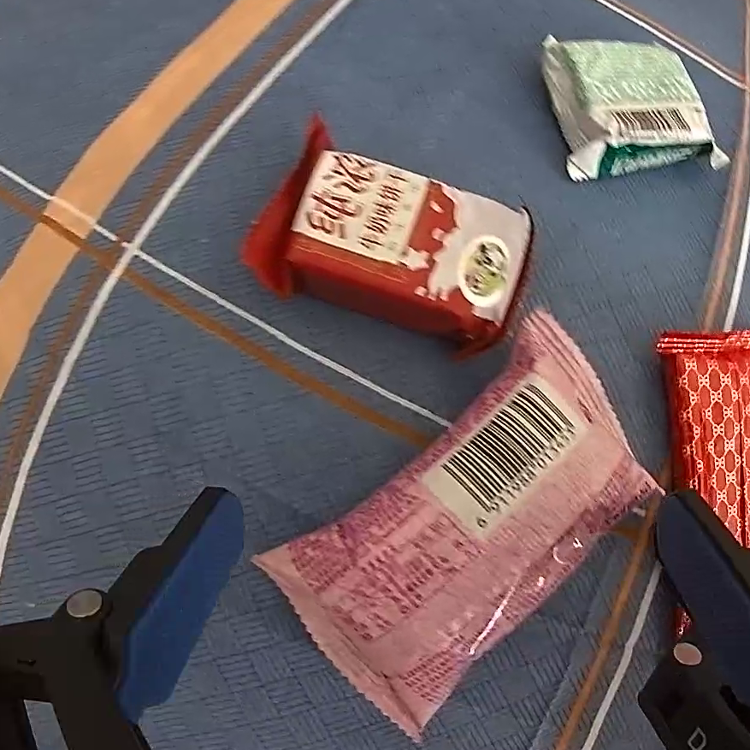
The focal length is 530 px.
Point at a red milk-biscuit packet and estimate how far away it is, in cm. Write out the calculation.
Position in the image: (380, 239)
Edges: (276, 194), (514, 302)
Size in the image = √((514 - 276)² + (302 - 194)²) = 261 px
Actual size ≈ 7.2 cm
Distance = focal length × actual size / size in the image = 530 × 7.2 / 261 = 14.6 cm
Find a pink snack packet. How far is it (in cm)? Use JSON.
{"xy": [428, 572], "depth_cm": 11.2}
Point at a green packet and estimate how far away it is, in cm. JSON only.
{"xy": [628, 104], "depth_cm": 17.3}
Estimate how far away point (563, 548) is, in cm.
11.8
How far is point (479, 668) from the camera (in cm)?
13.5
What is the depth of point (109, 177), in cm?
15.0
